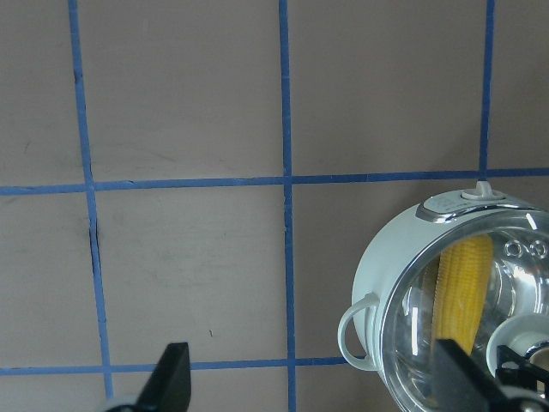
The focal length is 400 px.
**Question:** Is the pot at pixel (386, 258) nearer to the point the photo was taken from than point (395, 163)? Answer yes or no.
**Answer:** Yes.

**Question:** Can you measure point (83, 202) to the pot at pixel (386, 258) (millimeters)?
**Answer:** 362 mm.

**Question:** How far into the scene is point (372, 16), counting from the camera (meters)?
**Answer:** 0.459 m.

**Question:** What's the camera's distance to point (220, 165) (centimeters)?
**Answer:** 48.1 cm.

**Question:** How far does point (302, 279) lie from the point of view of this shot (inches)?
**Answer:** 19.9 in.

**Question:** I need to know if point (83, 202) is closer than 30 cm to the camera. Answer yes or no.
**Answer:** No.

